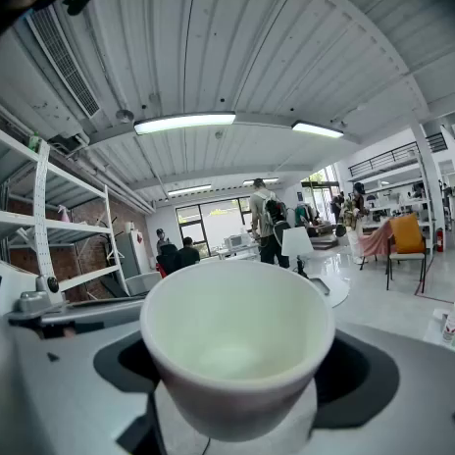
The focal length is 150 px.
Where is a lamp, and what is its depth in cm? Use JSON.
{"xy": [296, 243], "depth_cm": 88.2}
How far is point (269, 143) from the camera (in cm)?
282.3
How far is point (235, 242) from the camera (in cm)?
275.6
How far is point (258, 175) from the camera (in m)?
4.446
